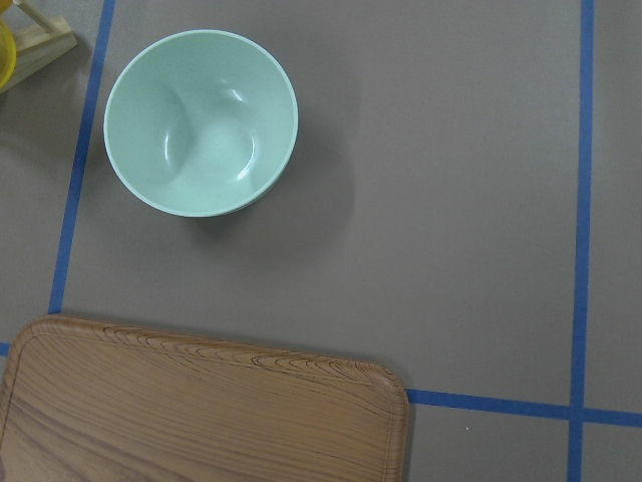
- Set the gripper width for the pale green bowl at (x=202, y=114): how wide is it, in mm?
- The estimated width of the pale green bowl at (x=202, y=114) is 135 millimeters.
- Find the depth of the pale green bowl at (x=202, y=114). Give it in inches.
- The pale green bowl at (x=202, y=114) has a depth from the camera of 14.6 inches.
